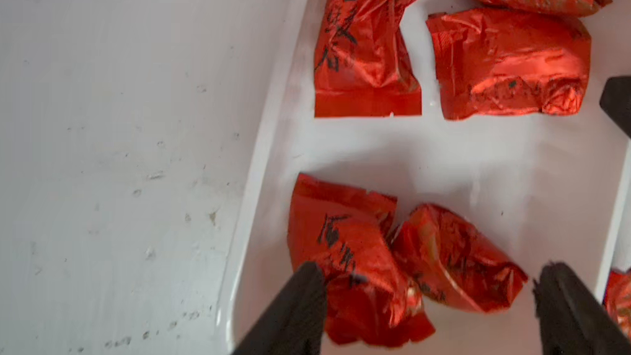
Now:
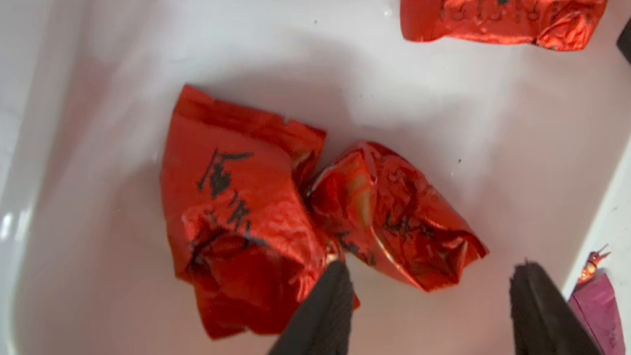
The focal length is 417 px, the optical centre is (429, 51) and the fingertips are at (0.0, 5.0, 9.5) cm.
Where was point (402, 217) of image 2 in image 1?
[461, 259]
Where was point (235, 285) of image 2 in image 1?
[347, 313]
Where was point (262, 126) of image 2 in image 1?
[352, 197]
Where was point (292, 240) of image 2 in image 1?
[384, 275]
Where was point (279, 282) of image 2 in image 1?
[375, 311]
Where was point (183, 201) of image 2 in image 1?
[308, 252]
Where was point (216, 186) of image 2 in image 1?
[329, 239]
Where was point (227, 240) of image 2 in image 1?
[338, 281]
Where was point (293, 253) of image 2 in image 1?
[385, 284]
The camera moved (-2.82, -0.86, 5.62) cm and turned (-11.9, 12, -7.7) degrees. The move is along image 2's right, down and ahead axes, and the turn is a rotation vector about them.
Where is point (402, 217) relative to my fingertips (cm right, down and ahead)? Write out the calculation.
Match in image 1: (461, 259)
Lens distortion: small, but non-square pixels can throw off triangulation
Estimated depth: about 15.2 cm
Right of the camera: about -1.0 cm
Down from the camera: about 5.7 cm
From the fingertips = (right, down, depth) - fingertips = (-1.0, 5.7, 15.2) - (0.0, 5.0, 9.5) = (-1.0, 0.7, 5.7) cm
Would closing now pinch that exact spot? no
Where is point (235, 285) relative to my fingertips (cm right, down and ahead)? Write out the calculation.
Match in image 1: (347, 313)
Lens distortion: small, but non-square pixels can throw off triangulation
Estimated depth: about 13.3 cm
Right of the camera: about -6.2 cm
Down from the camera: about 7.0 cm
From the fingertips = (right, down, depth) - fingertips = (-6.2, 7.0, 13.3) - (0.0, 5.0, 9.5) = (-6.2, 2.0, 3.8) cm
Would closing now pinch that exact spot? no
